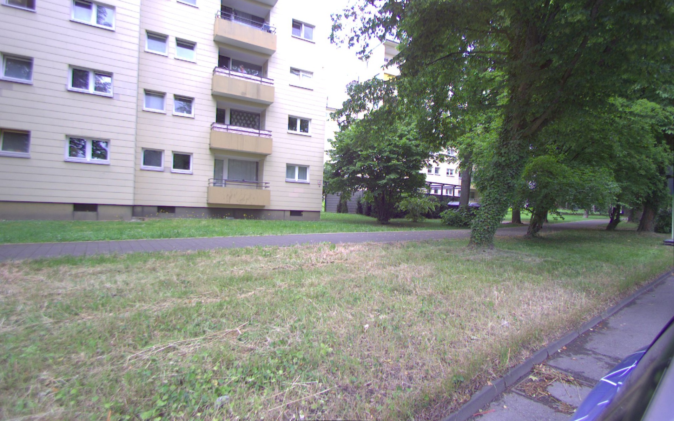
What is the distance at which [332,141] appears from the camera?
2002cm

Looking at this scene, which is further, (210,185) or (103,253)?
(210,185)

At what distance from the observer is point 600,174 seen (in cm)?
1087

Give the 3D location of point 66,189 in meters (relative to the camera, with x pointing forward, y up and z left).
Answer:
(13.53, 0.62, 10.34)

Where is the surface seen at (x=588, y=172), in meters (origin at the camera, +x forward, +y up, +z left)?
(11.26, 1.06, -8.29)

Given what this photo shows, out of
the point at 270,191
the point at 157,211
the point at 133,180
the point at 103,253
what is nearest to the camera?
the point at 103,253

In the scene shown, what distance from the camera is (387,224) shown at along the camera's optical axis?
60.8 ft

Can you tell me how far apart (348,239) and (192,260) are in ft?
17.2

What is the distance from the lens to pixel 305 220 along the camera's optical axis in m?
18.5

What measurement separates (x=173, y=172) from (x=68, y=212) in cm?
446

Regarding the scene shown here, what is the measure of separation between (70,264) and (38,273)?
0.86m

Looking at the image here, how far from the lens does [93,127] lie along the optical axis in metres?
13.9

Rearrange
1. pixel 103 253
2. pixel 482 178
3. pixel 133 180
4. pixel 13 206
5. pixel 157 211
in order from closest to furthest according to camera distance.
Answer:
pixel 103 253, pixel 482 178, pixel 13 206, pixel 133 180, pixel 157 211

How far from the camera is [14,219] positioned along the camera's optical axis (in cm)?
1242

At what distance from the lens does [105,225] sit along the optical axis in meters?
12.2

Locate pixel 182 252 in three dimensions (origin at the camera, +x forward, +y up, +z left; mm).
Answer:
(7093, -903, 3058)

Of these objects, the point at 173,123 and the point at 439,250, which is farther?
the point at 173,123

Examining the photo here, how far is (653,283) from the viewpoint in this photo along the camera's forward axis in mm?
6994

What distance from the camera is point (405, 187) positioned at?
17675 mm

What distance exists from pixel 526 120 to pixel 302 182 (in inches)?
531

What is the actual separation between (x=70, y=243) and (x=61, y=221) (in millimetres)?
5499

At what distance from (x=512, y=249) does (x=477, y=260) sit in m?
2.33

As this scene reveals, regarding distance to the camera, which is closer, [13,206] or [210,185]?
[13,206]
